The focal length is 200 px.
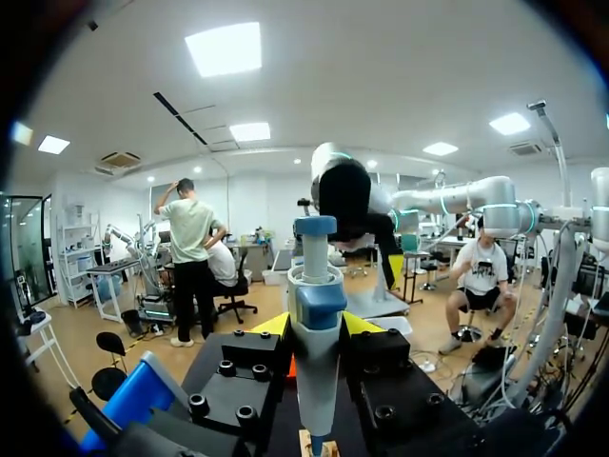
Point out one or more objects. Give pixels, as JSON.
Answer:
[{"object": "pipette", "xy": [316, 314]}]

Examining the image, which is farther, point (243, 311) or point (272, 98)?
point (243, 311)

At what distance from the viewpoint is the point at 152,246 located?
2353 mm

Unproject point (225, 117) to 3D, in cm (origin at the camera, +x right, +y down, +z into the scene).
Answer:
(-118.0, -160.2, 216.2)

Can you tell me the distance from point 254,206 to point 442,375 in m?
5.07

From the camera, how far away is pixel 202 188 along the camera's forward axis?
15.896ft

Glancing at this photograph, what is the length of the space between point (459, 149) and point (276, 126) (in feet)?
12.30

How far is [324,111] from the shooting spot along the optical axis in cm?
235.9

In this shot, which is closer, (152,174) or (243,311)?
(243,311)

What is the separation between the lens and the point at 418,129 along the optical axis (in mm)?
2702

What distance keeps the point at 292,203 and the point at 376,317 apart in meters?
3.91

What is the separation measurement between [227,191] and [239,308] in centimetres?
351.2

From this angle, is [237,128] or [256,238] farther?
[256,238]

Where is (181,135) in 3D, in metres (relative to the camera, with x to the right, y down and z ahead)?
(-2.034, -1.569, 2.323)

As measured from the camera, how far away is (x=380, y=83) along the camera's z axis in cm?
161.6

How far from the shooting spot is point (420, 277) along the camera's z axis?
363.5 cm

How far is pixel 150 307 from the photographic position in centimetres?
182.0

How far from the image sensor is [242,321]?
2.20m
